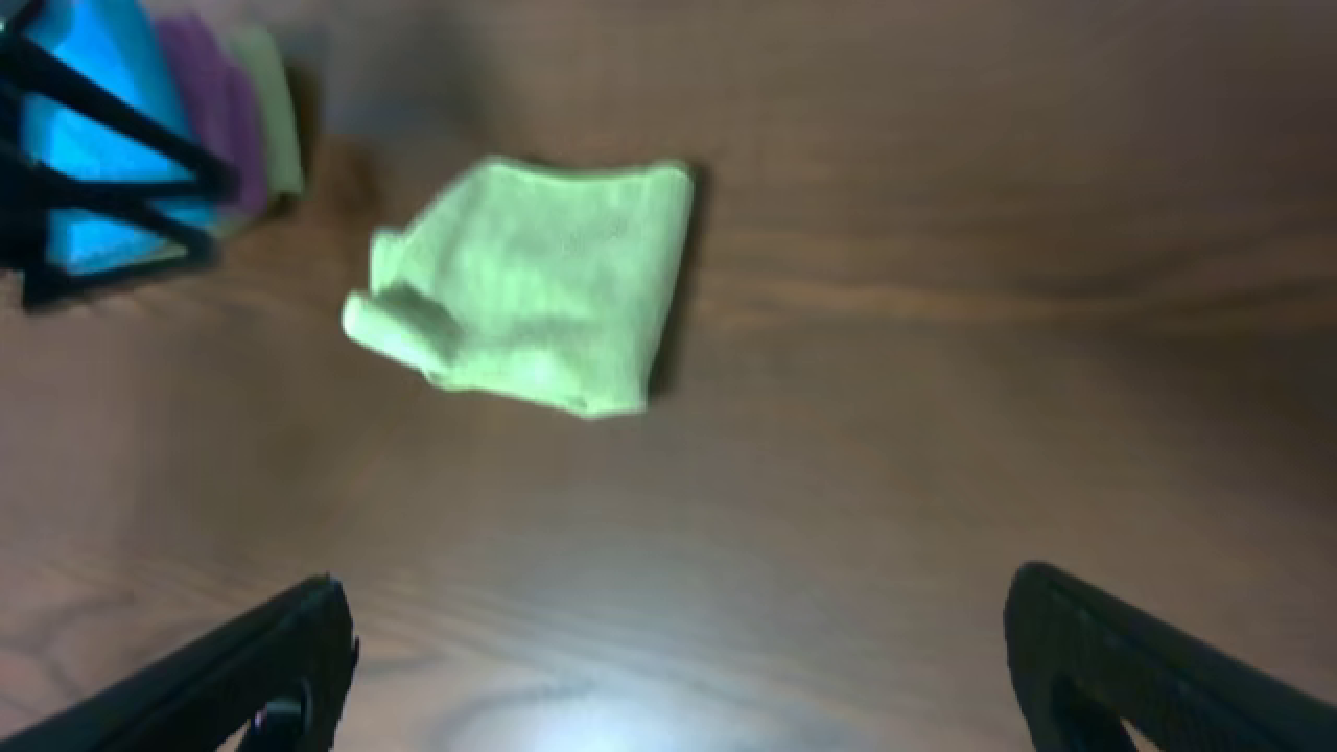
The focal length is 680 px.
- More than 8.5 cm wide: is that true of the loosely green microfibre cloth near (512, 303)?
a: No
b: Yes
- b
- Let me know the depth of the blue cloth near (122, 42).
a: 5.2 cm
b: 10.0 cm
c: 37.4 cm
d: 19.4 cm
- c
- How far is the loosely green microfibre cloth near (512, 303) from me, looking through this camera?
a: 34.3 cm
b: 9.0 cm
c: 67.0 cm
d: 17.6 cm
- a
